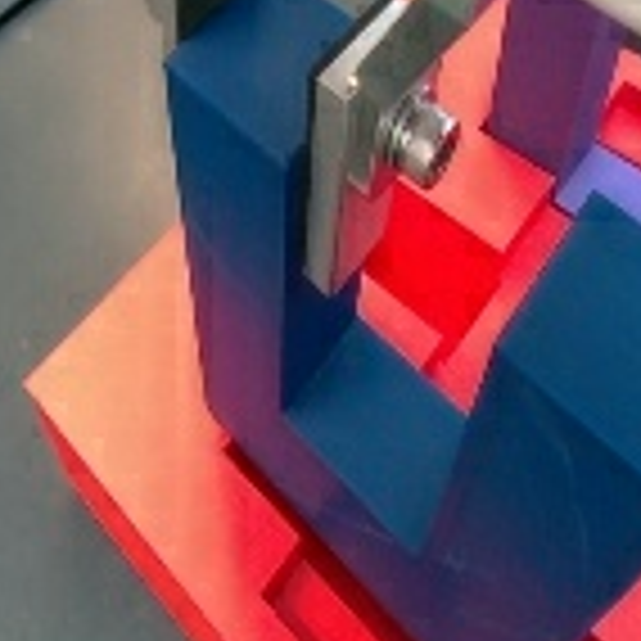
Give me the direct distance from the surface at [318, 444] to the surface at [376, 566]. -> 2.9 centimetres
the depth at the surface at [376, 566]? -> 18.2 centimetres
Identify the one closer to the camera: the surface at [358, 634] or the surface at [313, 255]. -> the surface at [313, 255]
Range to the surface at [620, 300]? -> 11.2 centimetres
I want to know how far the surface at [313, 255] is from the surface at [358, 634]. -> 9.3 centimetres
